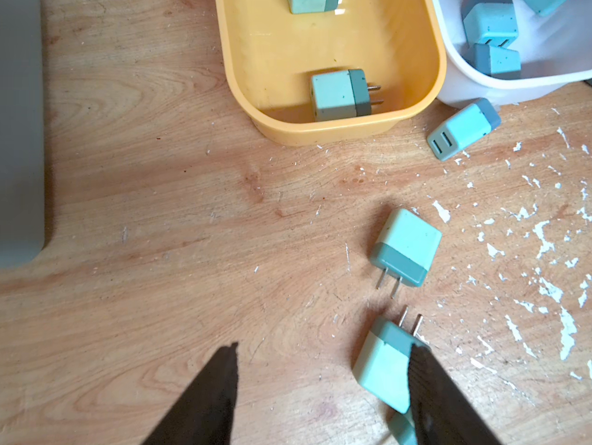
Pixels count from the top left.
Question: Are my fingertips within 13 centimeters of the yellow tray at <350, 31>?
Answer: no

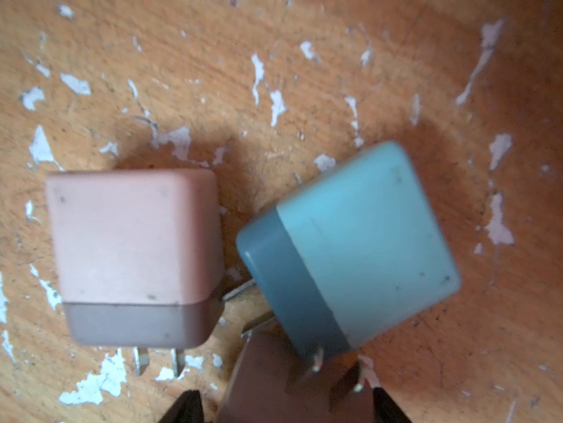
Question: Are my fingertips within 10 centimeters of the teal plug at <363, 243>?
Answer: yes

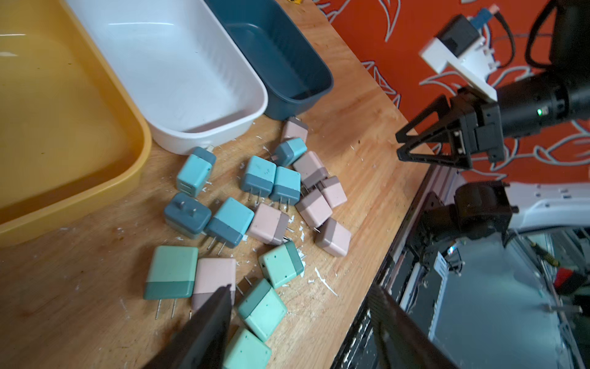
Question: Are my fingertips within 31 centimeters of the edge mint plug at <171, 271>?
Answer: yes

